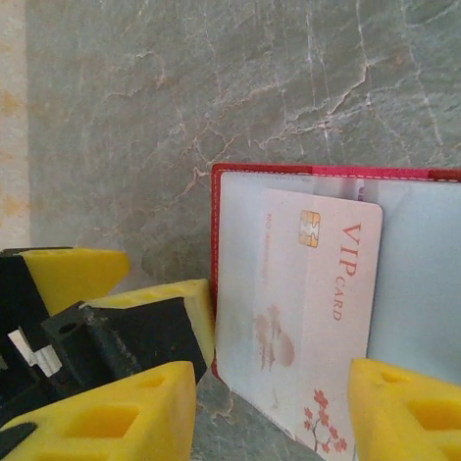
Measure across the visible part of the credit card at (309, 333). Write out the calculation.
Real span ≈ 8.8 cm
Endpoints: (299, 440), (323, 197)
Apparent span = sqrt((323 - 299)^2 + (440 - 197)^2) = 244 px
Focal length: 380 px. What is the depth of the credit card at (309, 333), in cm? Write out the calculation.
Depth = focal length * real span / apparent span = 380 * 8.8 / 244 = 13.7 cm
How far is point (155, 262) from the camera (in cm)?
24.2
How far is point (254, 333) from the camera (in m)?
0.15
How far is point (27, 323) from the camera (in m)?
0.22
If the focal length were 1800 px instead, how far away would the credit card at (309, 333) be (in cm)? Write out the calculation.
Depth = focal length * real span / apparent span = 1800 * 8.8 / 244 = 64.9 cm
